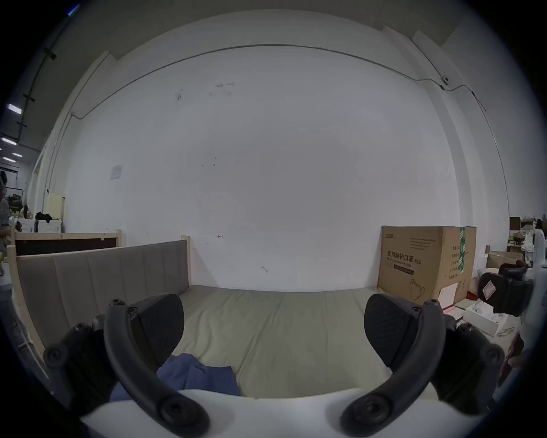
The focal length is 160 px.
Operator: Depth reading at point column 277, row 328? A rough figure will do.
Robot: 64cm
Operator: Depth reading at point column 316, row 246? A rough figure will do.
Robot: 113cm
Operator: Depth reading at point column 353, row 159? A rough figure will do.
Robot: 114cm
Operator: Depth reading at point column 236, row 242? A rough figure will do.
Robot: 114cm
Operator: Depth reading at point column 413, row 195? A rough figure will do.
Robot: 110cm
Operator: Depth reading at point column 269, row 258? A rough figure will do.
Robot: 113cm
